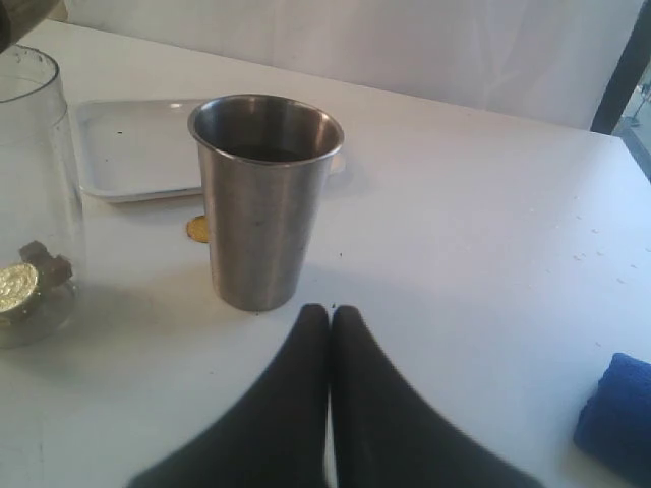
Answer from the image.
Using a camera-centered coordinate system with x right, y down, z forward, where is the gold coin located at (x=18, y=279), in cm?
(-16.4, 3.1, 27.2)
